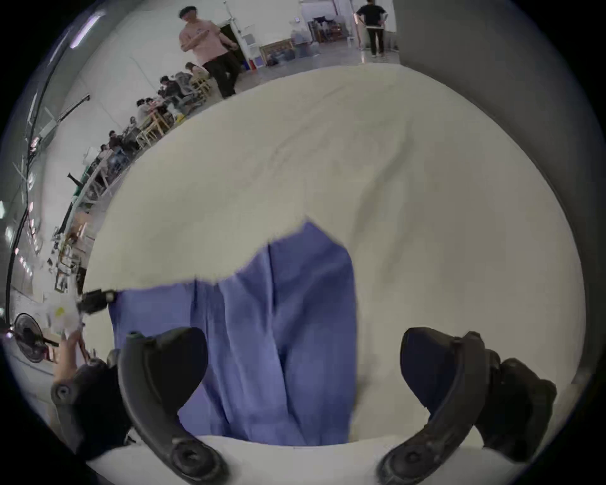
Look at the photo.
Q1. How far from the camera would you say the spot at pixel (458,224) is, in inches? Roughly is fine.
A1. 7

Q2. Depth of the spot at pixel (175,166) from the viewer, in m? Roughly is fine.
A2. 0.46

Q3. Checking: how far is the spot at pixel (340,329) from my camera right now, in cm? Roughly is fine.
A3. 17

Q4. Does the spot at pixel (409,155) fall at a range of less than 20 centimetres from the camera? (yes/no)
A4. No

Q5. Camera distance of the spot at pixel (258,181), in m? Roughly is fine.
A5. 0.30

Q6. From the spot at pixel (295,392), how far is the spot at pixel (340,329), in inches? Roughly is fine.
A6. 3

